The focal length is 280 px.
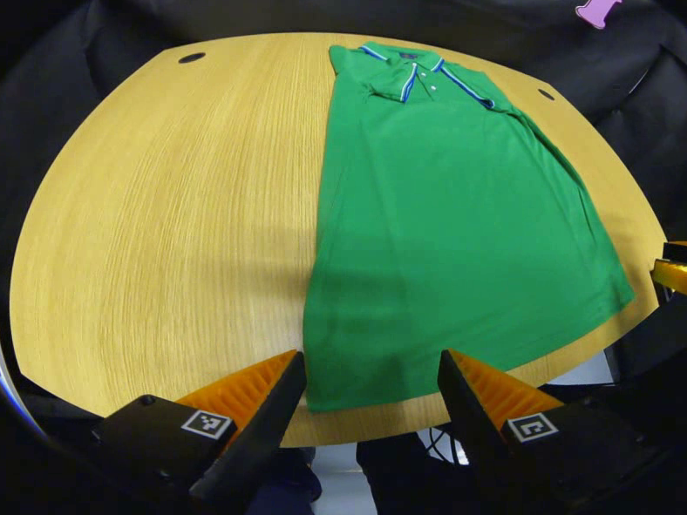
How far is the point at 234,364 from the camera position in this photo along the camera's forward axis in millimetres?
169

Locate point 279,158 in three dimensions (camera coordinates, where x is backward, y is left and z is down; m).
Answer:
(-0.241, 0.062, -0.104)

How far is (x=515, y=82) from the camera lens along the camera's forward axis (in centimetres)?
43.9

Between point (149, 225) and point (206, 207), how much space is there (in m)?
0.058

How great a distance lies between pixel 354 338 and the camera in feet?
0.588

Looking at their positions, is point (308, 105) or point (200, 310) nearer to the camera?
point (200, 310)

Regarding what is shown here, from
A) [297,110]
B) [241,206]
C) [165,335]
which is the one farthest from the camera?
[297,110]

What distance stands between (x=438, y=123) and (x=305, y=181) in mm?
188

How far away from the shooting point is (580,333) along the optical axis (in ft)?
0.619

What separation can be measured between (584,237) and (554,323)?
0.142m

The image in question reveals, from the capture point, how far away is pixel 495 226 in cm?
22.8

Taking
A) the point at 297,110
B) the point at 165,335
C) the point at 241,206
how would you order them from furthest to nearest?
the point at 297,110 > the point at 241,206 > the point at 165,335

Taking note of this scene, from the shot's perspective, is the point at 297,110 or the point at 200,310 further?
the point at 297,110

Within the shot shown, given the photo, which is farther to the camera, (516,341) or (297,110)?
(297,110)

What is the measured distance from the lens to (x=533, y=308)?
0.197 metres

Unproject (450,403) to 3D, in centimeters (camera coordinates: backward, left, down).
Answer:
(-11.3, -5.0, 8.3)

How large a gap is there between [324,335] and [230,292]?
2.96 inches

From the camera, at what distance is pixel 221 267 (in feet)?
0.637

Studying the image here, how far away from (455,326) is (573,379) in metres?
1.333

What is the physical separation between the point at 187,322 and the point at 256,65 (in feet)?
1.370

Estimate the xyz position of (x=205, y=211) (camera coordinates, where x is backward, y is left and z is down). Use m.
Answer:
(-0.211, 0.117, -0.042)

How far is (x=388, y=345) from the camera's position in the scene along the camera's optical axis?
0.179 metres

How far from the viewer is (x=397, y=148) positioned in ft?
0.836
